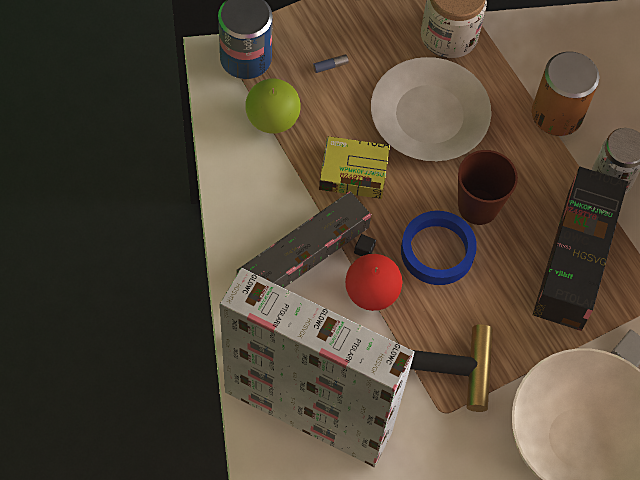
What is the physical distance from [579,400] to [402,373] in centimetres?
38.8

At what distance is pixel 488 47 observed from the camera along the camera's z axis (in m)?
2.021

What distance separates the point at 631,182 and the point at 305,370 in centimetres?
58.9

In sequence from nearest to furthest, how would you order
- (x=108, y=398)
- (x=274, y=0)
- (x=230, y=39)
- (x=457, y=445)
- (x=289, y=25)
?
(x=457, y=445) < (x=230, y=39) < (x=289, y=25) < (x=274, y=0) < (x=108, y=398)

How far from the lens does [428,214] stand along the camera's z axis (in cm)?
187.2

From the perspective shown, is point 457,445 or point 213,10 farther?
point 213,10

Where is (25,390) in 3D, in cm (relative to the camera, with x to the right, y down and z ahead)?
(-57.8, 29.5, 273.3)

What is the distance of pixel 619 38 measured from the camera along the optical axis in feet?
6.696

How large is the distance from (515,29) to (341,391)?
2.370ft

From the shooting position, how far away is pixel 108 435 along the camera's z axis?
270.0 cm

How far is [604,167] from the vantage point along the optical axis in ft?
6.125

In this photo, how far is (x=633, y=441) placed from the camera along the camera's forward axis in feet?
5.764

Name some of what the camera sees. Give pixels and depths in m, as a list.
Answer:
- box (311,242): 1.827 m
- plate (431,109): 1.967 m

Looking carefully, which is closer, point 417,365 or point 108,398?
point 417,365

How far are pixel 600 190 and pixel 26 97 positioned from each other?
1.569 meters

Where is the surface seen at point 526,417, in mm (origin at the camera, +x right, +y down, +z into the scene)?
(261, 224, 1757)

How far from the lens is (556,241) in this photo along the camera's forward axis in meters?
1.831

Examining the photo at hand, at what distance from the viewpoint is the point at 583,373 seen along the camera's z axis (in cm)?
178.0
